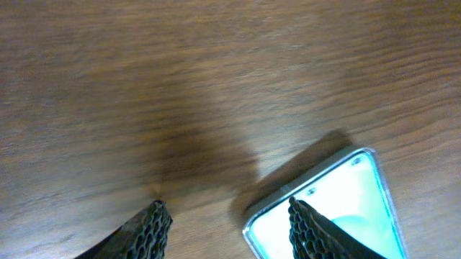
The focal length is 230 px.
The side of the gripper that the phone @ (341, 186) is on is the right.
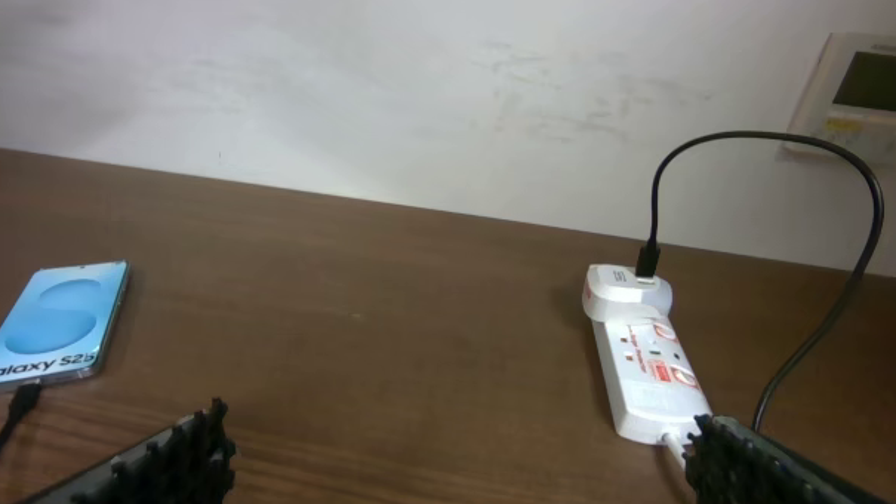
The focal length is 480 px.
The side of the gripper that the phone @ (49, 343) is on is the left.
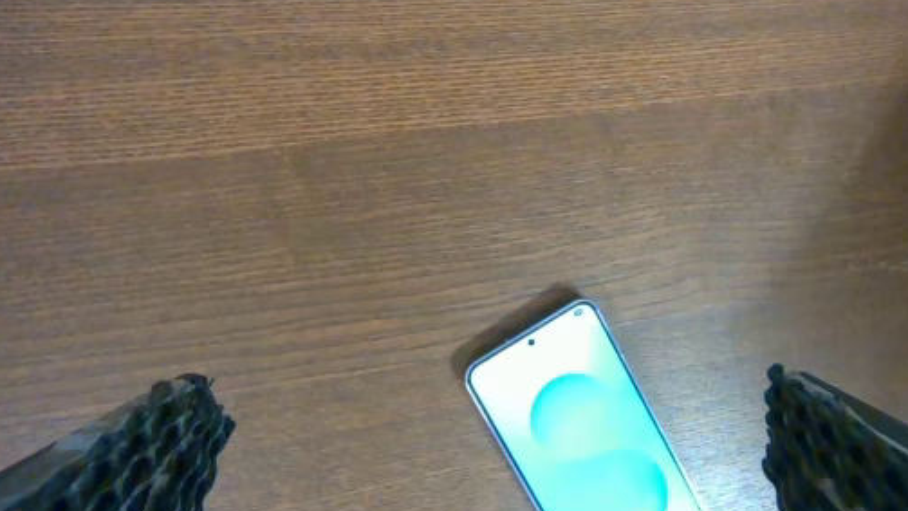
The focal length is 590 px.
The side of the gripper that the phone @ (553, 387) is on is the right.
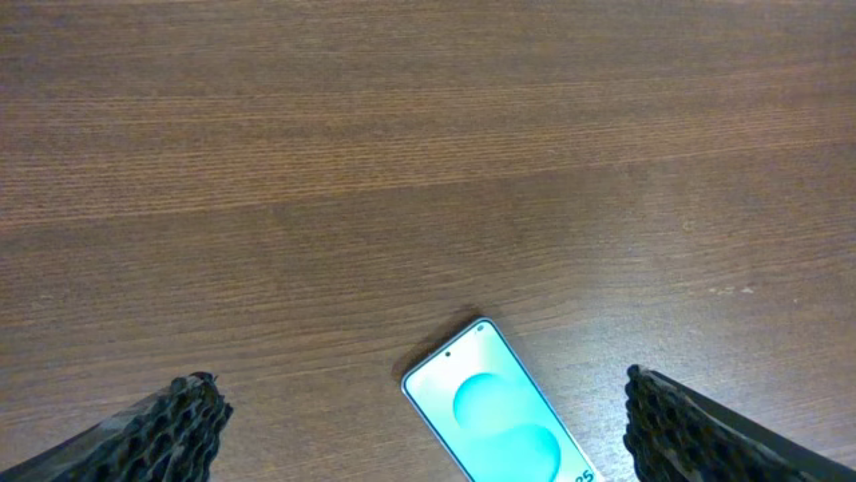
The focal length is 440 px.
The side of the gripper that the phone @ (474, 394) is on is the right.
